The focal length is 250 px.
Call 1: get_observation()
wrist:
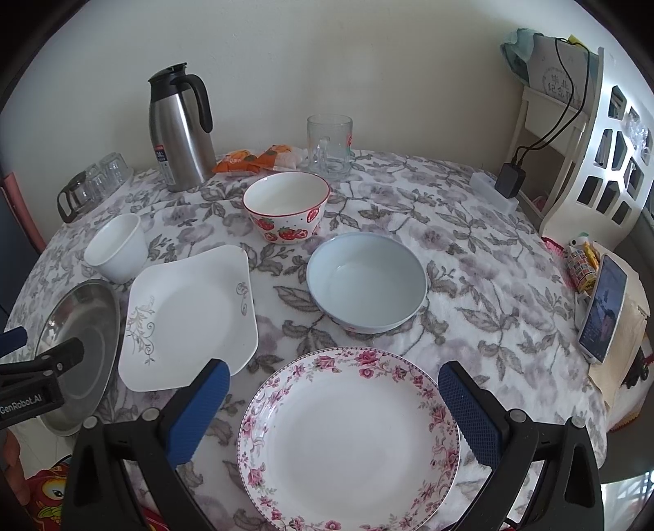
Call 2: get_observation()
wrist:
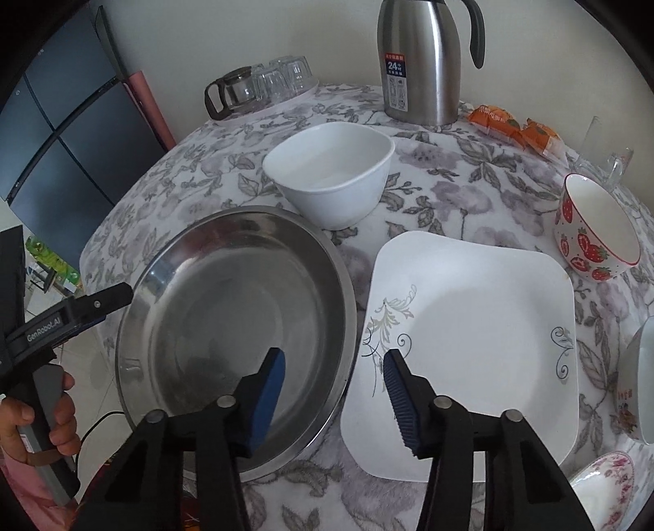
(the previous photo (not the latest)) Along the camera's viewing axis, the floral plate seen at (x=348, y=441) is 186 millimeters out.
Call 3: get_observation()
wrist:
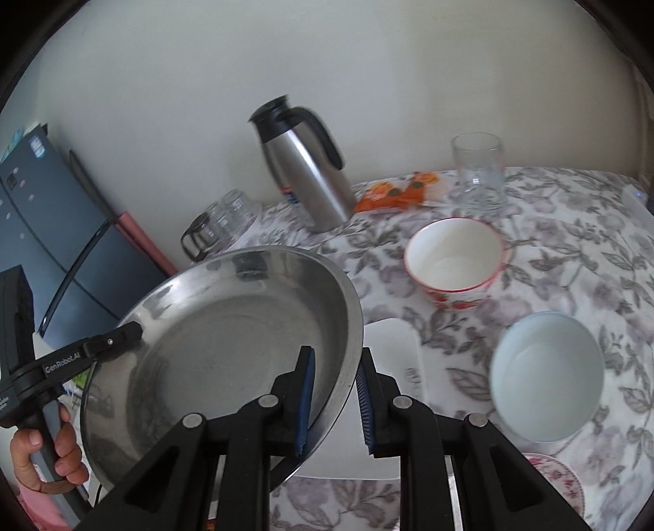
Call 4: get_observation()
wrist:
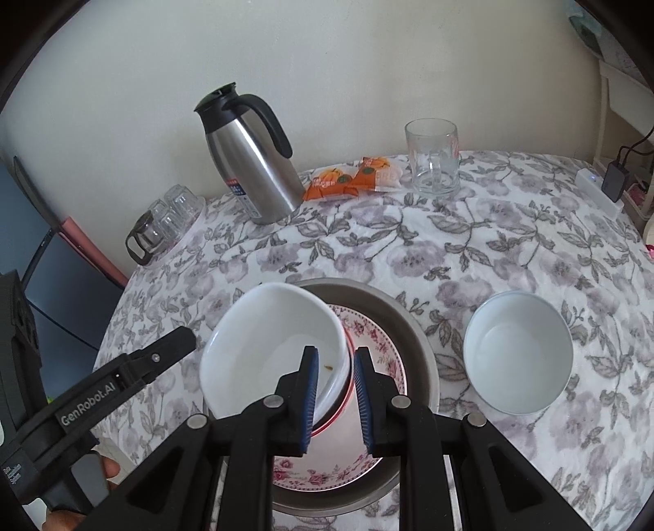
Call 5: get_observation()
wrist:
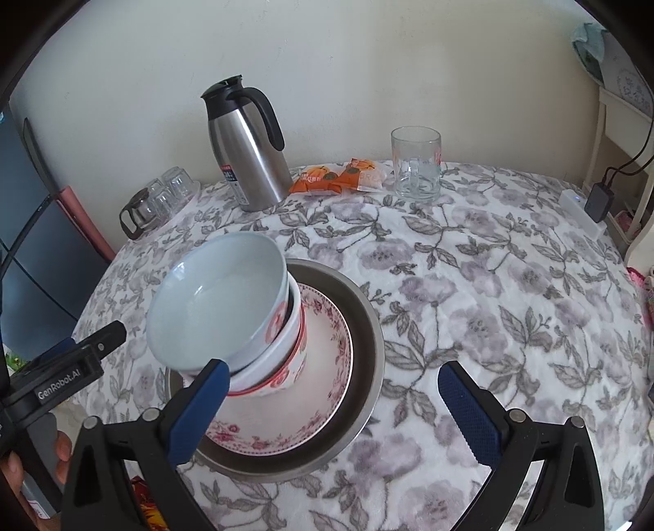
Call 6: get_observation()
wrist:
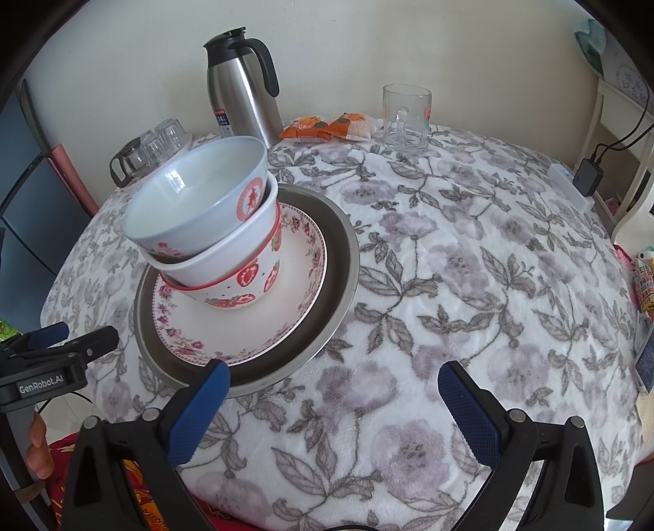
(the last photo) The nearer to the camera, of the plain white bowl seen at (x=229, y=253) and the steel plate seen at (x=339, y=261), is the plain white bowl.
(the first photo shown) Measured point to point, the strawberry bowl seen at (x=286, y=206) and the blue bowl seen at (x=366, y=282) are 194 millimeters apart.
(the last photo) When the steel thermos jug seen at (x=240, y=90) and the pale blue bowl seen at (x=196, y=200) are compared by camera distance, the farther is the steel thermos jug.
